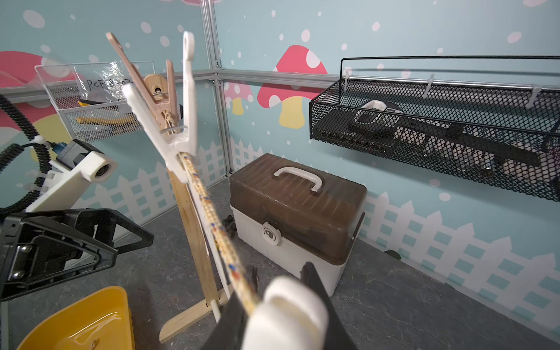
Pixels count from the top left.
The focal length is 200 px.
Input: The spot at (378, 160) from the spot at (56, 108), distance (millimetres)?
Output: 777 millimetres
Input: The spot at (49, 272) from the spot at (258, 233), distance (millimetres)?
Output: 375 millimetres
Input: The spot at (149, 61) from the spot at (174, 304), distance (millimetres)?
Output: 635 millimetres
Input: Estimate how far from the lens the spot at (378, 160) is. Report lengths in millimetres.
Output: 536 millimetres
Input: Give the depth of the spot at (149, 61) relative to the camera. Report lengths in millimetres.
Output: 596 millimetres
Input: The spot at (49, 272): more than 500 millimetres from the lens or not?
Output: no
